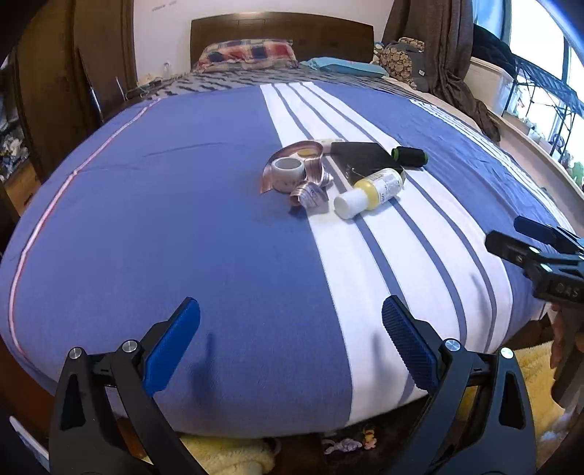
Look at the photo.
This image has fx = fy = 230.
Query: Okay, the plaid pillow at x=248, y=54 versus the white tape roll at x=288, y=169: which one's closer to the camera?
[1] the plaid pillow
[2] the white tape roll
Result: 2
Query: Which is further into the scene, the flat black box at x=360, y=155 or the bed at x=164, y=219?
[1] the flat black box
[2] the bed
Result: 1
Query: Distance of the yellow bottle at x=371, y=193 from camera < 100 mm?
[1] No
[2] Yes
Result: 1
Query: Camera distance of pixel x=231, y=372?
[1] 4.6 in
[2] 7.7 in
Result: 1
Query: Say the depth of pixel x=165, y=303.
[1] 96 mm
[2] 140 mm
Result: 2
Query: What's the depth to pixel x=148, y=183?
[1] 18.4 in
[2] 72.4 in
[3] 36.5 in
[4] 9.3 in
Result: 4
